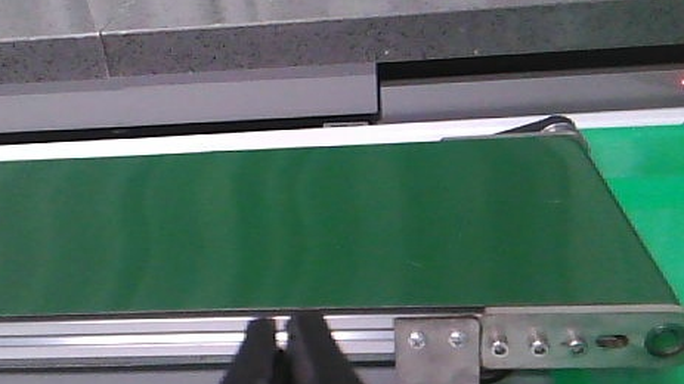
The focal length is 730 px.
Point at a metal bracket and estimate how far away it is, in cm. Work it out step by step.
Location: (436, 347)
Opposite edges: (398, 380), (479, 380)
Size in the image = 479 - 398 = 81 px
Real size ≈ 3.3 cm
Distance from the camera = focal length · real size / size in the image = 730 · 3.3 / 81 = 29.7 cm
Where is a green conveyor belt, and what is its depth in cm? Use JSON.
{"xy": [505, 219], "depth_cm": 34.2}
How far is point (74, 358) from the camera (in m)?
0.316
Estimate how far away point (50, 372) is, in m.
0.375
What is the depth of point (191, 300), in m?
0.310
